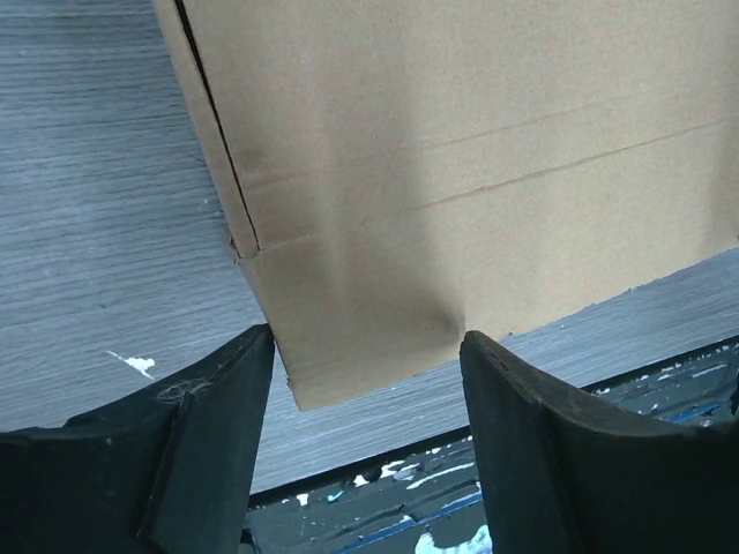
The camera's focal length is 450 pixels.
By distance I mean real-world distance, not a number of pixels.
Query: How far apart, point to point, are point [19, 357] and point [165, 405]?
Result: around 0.142 meters
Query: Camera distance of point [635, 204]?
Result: around 0.157 meters
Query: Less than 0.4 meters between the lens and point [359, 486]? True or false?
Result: true
